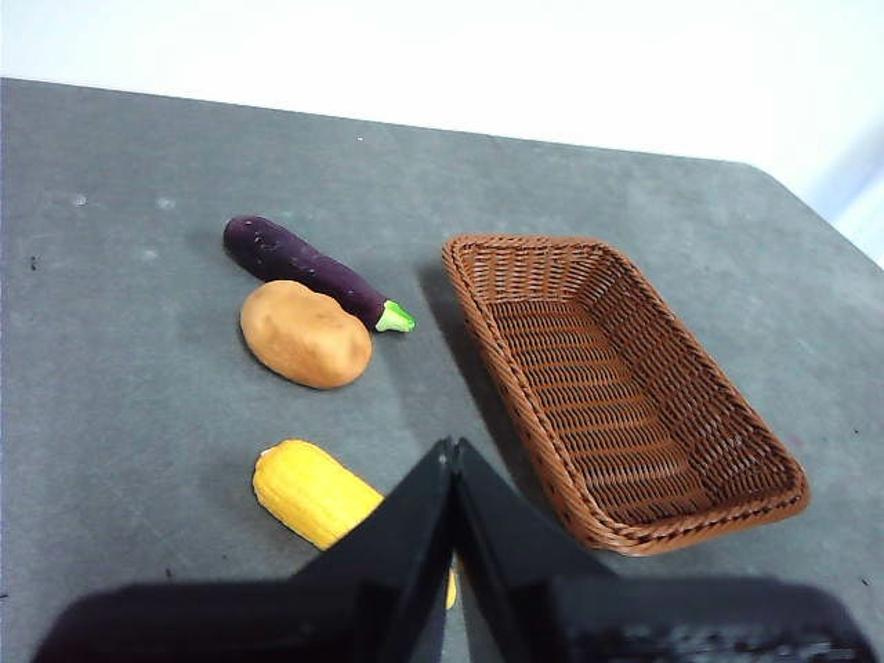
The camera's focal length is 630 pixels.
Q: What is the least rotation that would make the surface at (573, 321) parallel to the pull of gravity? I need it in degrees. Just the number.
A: 89
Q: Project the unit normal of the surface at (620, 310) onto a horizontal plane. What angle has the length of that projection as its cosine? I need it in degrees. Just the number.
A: 14
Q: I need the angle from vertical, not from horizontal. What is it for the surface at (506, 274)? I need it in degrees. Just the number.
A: 10
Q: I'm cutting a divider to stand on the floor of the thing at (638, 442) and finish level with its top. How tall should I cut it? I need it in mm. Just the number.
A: 57
